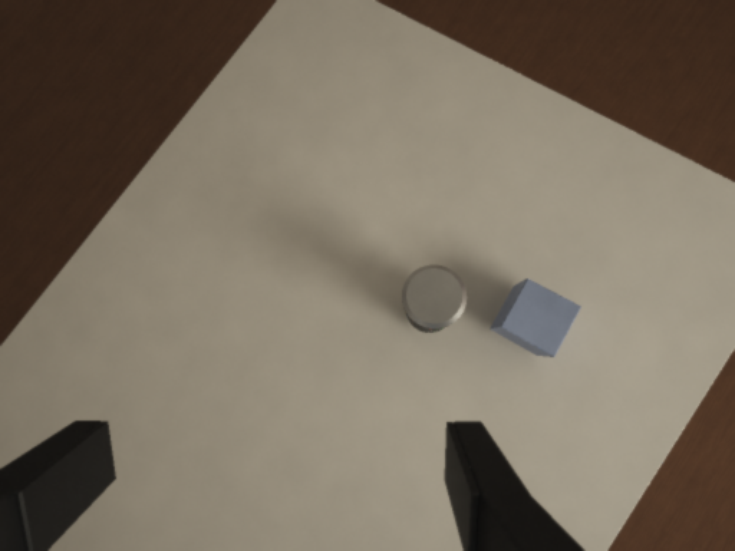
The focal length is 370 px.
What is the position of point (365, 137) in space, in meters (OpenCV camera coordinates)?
(-0.003, -0.180, 0.482)

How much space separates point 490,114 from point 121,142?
61.99 inches

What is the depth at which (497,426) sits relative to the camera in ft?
1.312

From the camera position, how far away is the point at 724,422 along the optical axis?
105.2cm

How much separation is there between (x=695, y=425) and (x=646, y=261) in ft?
3.305

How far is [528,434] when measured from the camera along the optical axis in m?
0.395

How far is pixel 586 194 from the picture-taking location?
43.2 centimetres

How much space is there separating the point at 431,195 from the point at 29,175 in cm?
184.1

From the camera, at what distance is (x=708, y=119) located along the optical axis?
1209 millimetres

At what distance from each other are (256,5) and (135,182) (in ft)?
4.667

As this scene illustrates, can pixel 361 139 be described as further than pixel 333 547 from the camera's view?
Yes

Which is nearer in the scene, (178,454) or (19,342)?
(178,454)

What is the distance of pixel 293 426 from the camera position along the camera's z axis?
1.403 feet

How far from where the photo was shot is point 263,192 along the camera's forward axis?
48.6cm

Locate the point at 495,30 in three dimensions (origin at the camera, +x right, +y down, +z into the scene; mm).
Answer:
(473, -902, 1366)

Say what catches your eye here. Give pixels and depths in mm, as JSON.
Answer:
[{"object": "can", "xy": [434, 297], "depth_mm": 300}, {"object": "cube", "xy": [536, 317], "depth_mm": 361}]

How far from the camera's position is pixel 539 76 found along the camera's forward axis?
1.312 m

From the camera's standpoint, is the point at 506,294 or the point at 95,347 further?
the point at 95,347
